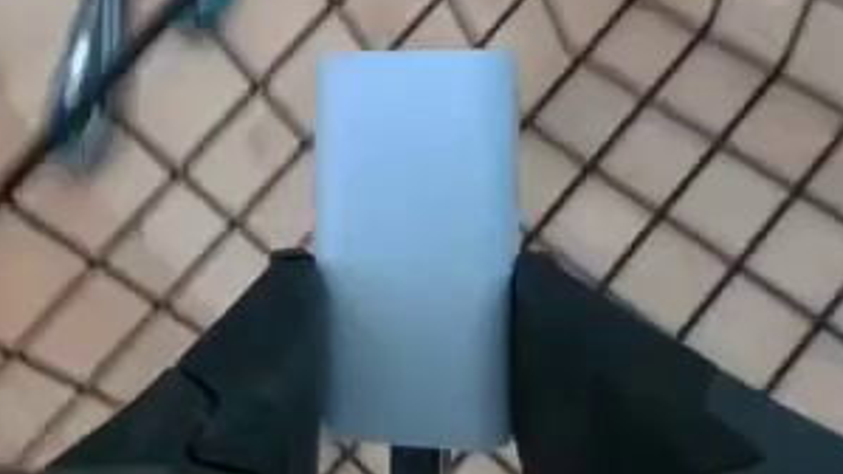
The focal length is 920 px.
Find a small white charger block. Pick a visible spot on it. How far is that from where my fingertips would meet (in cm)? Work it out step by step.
Where the fingertips would meet: at (408, 292), depth ≈ 10.9 cm
Small white charger block: at (418, 229), depth ≈ 10.1 cm
Ahead = object depth − fingertip depth = 10.1 − 10.9 = -0.8 cm
Right of the fingertips ≈ 0.0 cm
Down from the fingertips ≈ -0.8 cm
Distance = √(ahead² + right² + down²) = √((-0.8)² + 0.0² + (-0.8)²) = 1.1 cm
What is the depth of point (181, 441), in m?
0.06
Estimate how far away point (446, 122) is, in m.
0.10
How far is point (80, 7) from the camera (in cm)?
35.8
